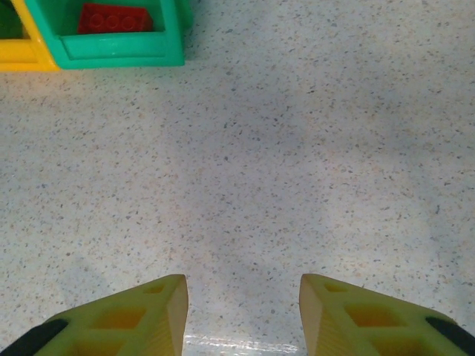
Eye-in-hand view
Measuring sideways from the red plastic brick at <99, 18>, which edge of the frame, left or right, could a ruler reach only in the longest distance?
right
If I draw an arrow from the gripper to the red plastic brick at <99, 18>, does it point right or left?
left
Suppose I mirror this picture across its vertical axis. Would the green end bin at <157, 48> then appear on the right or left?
right
